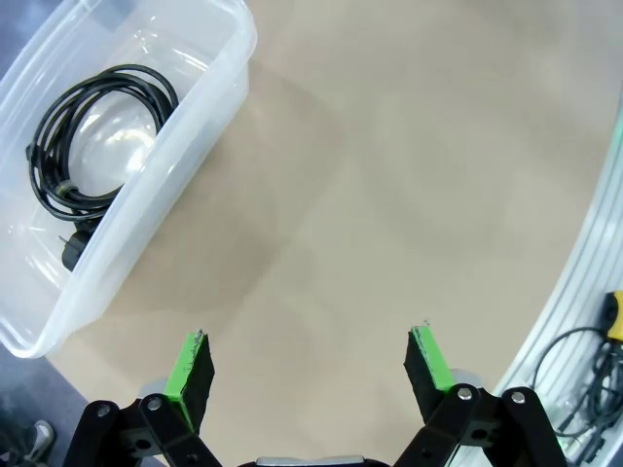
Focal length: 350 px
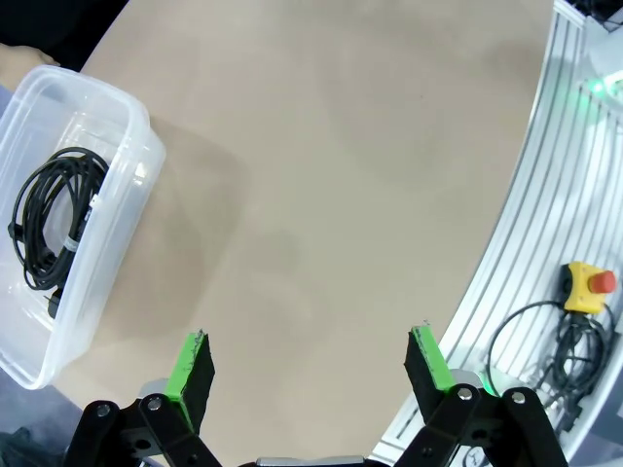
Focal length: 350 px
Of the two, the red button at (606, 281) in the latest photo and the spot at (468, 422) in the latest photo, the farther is the red button at (606, 281) in the latest photo.
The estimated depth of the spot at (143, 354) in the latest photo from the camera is 0.380 m.
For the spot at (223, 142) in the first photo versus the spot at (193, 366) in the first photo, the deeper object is the spot at (223, 142) in the first photo.
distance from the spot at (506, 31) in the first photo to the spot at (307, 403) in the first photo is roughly 0.486 m
